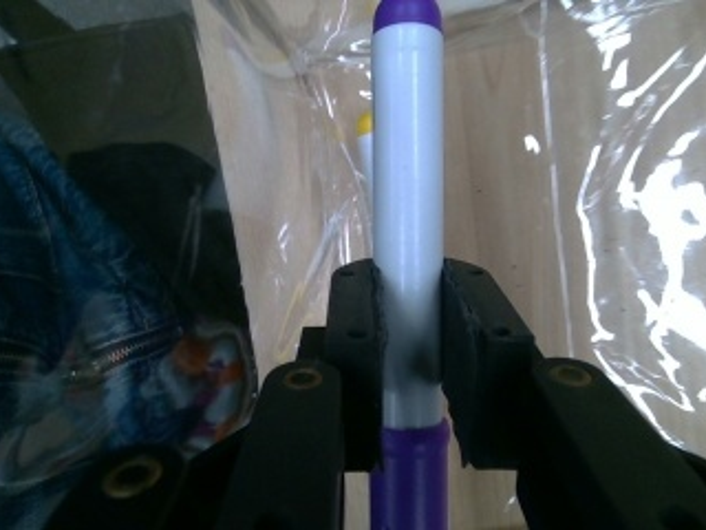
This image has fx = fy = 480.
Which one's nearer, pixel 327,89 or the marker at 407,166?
Pretty sure it's the marker at 407,166.
